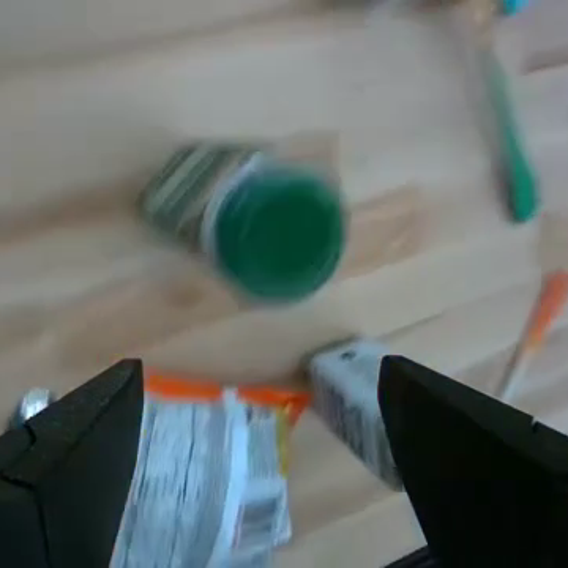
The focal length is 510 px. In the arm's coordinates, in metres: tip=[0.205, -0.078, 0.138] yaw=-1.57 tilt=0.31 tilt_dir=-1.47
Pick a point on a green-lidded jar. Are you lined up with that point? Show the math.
Green-lidded jar: at (261, 229)
Where the gripper would land: (141, 233)
Error right in the picture ~ 0.020 m
Error up in the picture ~ 0.021 m
Picture right, in the arm's axes = (cos(yaw), sin(yaw)) = (cos(-1.57), sin(-1.57)) = (0.001, -1.000)
Picture up, in the arm's axes = (-sin(yaw), cos(yaw)) = (1.000, 0.001)
Move = error right * picture right + error up * picture up = 0.020 * (0.001, -1.000) + 0.021 * (1.000, 0.001) = (0.021, -0.020) m
New position = tip + move = (0.205, -0.078) + (0.021, -0.020) = (0.226, -0.098) m
Distance to move = sqrt(0.021**2 + (-0.020)**2) = 0.029 m
Lined up (within 0.02 m)? 0.029 >= 0.02, so no
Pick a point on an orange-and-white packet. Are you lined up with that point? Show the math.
Orange-and-white packet: at (201, 459)
Where the gripper would land: (141, 233)
Error right in the picture ~ 0.016 m
Error up in the picture ~ -0.104 m
Picture right, in the arm's axes = (cos(yaw), sin(yaw)) = (cos(-1.57), sin(-1.57)) = (0.001, -1.000)
Picture up, in the arm's axes = (-sin(yaw), cos(yaw)) = (1.000, 0.001)
Move = error right * picture right + error up * picture up = 0.016 * (0.001, -1.000) + (-0.104) * (1.000, 0.001) = (-0.104, -0.016) m
New position = tip + move = (0.205, -0.078) + (-0.104, -0.016) = (0.101, -0.094) m
Distance to move = sqrt((-0.104)**2 + (-0.016)**2) = 0.105 m
Lined up (within 0.02 m)? 0.105 >= 0.02, so no
